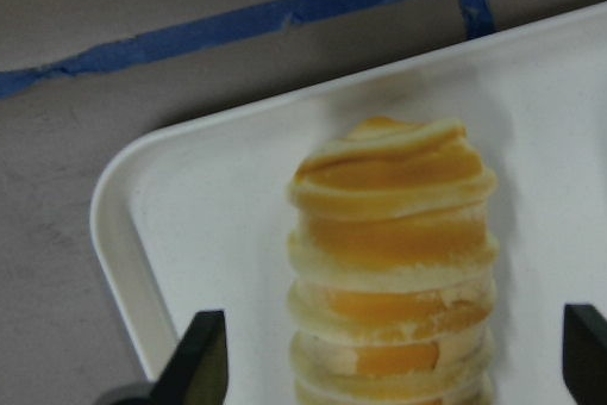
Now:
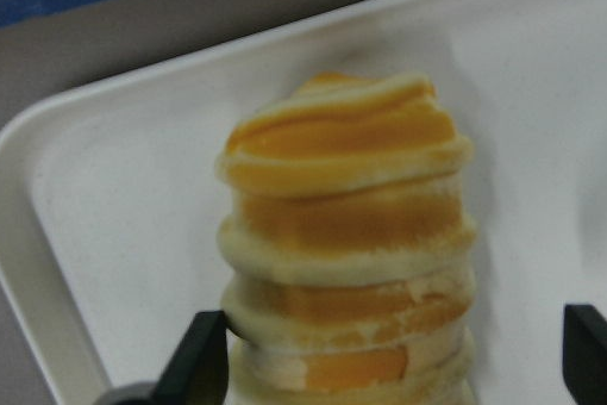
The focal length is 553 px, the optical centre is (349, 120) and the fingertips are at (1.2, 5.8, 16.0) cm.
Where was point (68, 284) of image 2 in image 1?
[157, 281]
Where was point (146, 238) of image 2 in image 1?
[222, 245]
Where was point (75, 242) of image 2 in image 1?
[164, 247]
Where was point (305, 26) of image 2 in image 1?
[360, 78]
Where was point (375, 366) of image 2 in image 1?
[412, 358]
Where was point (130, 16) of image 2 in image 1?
[215, 64]
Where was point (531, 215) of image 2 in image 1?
[546, 233]
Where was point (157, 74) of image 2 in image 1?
[237, 115]
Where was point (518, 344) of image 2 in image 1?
[532, 343]
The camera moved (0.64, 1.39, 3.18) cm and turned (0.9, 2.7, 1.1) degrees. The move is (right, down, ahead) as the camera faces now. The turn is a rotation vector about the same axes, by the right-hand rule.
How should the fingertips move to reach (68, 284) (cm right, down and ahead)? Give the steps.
In image 1: (157, 281)
Lens distortion: small
Without the rotation = (157, 281) rotated by (-0.9, -2.7, -1.1) degrees = (130, 297)
Parallax in x = 130 - 68 = 62 px
Pixels from centre = 130 - 349 = -219 px
Depth = (focal length * move right - pixels from centre * move ahead) / parallax = (553 * 0.64 - (-219) * 3.18) / 62 = (353.92 - (-696.42)) / 62 = 1050.34 / 62 = 16.9 cm
Right of the camera = (x - centre x) * depth / focal length = (68 - 349) * 16.9 / 553 = -8.6 cm
Down from the camera = (y - centre y) * depth / focal length = (284 - 120) * 16.9 / 553 = 5.0 cm
Offset = (right, down, depth) - fingertips = (-8.6, 5.0, 16.9) - (1.2, 5.8, 16.0) = (-9.8, -0.8, 0.9) cm
Would closing now pinch that exact spot? no
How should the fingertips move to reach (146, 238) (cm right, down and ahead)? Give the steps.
In image 1: (222, 245)
Lens distortion: small
Without the rotation = (222, 245) rotated by (-0.9, -2.7, -1.1) degrees = (196, 258)
Parallax in x = 196 - 146 = 50 px
Pixels from centre = 196 - 349 = -153 px
Depth = (focal length * move right - pixels from centre * move ahead) / parallax = (553 * 0.64 - (-153) * 3.18) / 50 = (353.92 - (-486.54)) / 50 = 840.46 / 50 = 16.8 cm
Right of the camera = (x - centre x) * depth / focal length = (146 - 349) * 16.8 / 553 = -6.2 cm
Down from the camera = (y - centre y) * depth / focal length = (238 - 120) * 16.8 / 553 = 3.6 cm
Offset = (right, down, depth) - fingertips = (-6.2, 3.6, 16.8) - (1.2, 5.8, 16.0) = (-7.4, -2.2, 0.8) cm
Would closing now pinch that exact spot? no
